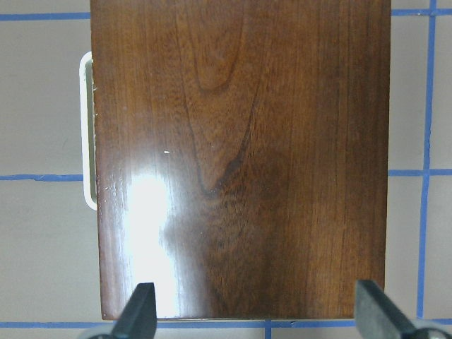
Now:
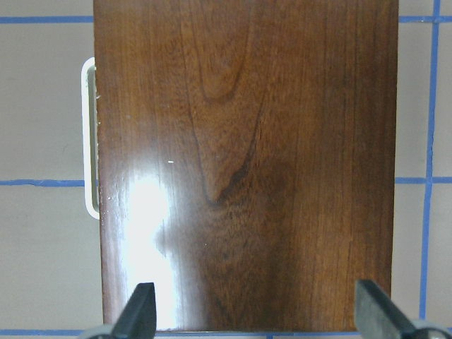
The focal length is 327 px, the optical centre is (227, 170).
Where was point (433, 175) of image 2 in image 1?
[431, 167]
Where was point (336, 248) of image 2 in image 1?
[330, 236]
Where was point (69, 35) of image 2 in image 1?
[68, 31]
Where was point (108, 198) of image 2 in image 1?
[105, 188]
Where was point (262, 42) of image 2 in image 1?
[256, 33]
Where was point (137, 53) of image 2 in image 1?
[133, 45]
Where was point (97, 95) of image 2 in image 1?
[94, 87]
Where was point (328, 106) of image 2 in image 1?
[321, 96]
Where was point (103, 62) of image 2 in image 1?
[100, 55]
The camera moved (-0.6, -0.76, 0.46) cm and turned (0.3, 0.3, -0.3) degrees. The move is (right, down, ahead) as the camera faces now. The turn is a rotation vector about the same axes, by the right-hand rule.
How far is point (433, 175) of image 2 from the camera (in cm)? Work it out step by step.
Same point in image 1: (431, 167)
Lens distortion: small
Corrected for the turn = (431, 167) rotated by (-0.3, -0.3, 0.3) degrees = (429, 170)
Disparity in y = 170 − 175 = -5 px, too small to triangulate
Depth by eye ≈ 50.2 cm
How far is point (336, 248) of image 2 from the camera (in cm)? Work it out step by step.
Same point in image 1: (330, 236)
Lens distortion: small
Corrected for the turn = (330, 236) rotated by (-0.3, -0.3, 0.3) degrees = (328, 238)
Disparity in y = 238 − 248 = -10 px
Pixels from centre = 238 − 170 = 68 px
Depth = (focal length × move down − pixels from centre × move ahead) / disparity = (327 × (-0.76) − 68 × 0.46) / (-10) = (-248.52 − 31.28) / (-10) = -279.8 / (-10) = 28.0 cm
